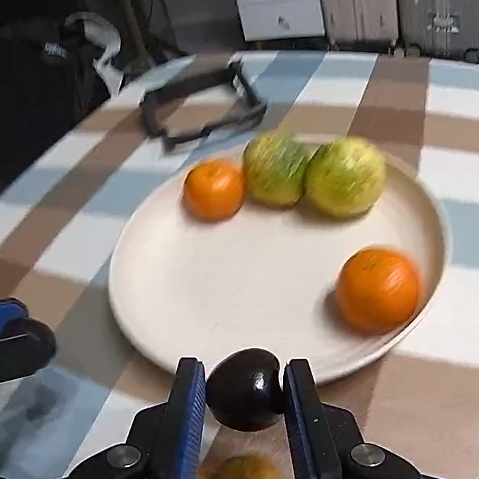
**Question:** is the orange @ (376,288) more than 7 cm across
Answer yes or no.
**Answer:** No.

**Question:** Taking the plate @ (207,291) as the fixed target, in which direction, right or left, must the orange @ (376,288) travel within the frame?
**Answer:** left

